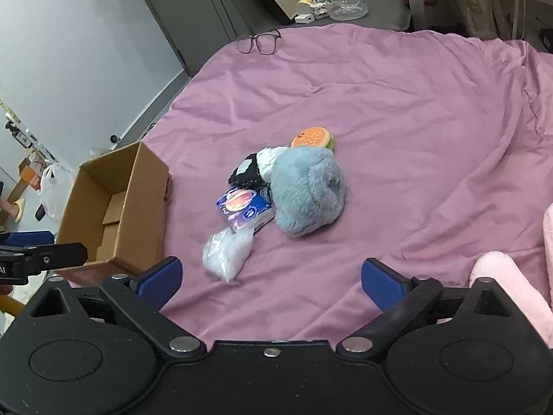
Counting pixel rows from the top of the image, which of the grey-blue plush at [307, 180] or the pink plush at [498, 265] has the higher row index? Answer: The pink plush.
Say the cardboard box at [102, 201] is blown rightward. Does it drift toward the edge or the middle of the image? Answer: The middle.
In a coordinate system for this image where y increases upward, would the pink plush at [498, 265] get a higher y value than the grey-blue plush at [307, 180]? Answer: No.
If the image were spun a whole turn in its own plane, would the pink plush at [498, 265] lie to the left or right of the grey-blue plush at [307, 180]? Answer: Right.
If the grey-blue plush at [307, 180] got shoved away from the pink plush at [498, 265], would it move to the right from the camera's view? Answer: No.
